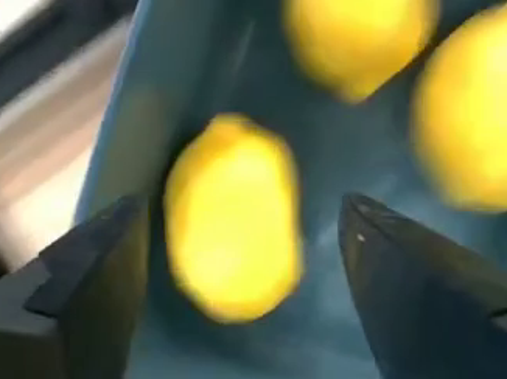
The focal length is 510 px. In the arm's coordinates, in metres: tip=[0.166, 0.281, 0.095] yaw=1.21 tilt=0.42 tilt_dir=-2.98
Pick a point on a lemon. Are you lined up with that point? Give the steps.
Lemon: pixel (229, 199)
Where the gripper would land: (272, 192)
Error right in the picture ~ -0.013 m
Error up in the picture ~ -0.002 m
Picture right, in the arm's axes = (cos(yaw), sin(yaw)) = (cos(1.21), sin(1.21)) = (0.353, 0.936)
Picture up, in the arm's axes = (-sin(yaw), cos(yaw)) = (-0.936, 0.353)
Move = error right * picture right + error up * picture up = -0.013 * (0.353, 0.936) + (-0.002) * (-0.936, 0.353) = (-0.003, -0.013) m
New position = tip + move = (0.166, 0.281) + (-0.003, -0.013) = (0.163, 0.268) m
Distance to move = sqrt((-0.003)**2 + (-0.013)**2) = 0.013 m
Lined up (within 0.02 m)? 0.013 < 0.02, so yes
